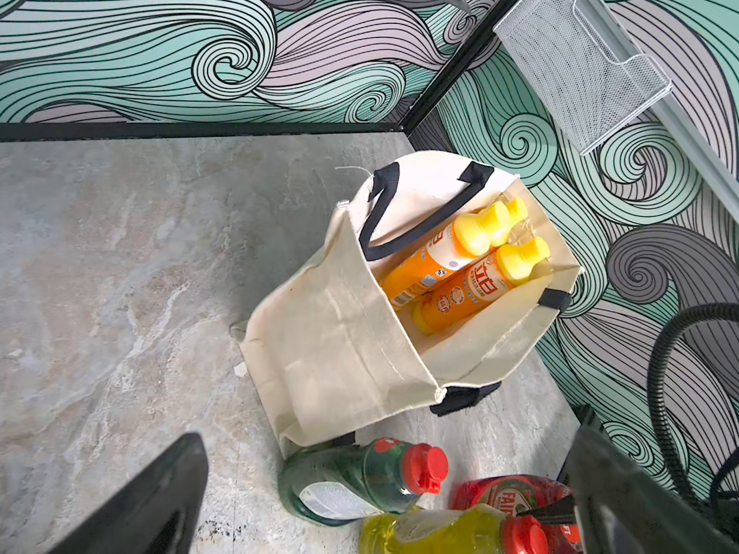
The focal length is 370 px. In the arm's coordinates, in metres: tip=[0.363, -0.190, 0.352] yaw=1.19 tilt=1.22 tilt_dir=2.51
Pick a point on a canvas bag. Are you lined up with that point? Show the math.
Canvas bag: at (338, 367)
Going straight down, the gripper lands at: (171, 515)
Error right in the picture ≈ 0.072 m
Error up in the picture ≈ 0.088 m
Picture right, in the arm's axes = (cos(yaw), sin(yaw)) = (cos(1.19), sin(1.19)) = (0.372, 0.928)
Picture up, in the arm's axes = (-sin(yaw), cos(yaw)) = (-0.928, 0.372)
Move = error right * picture right + error up * picture up = 0.072 * (0.372, 0.928) + 0.088 * (-0.928, 0.372) = (-0.055, 0.100) m
Goal = tip + move = (0.363, -0.190) + (-0.055, 0.100) = (0.308, -0.090) m
Length of the move = sqrt((-0.055)^2 + 0.100^2) = 0.114 m
Lined up (within 0.02 m)? 0.114 >= 0.02, so no
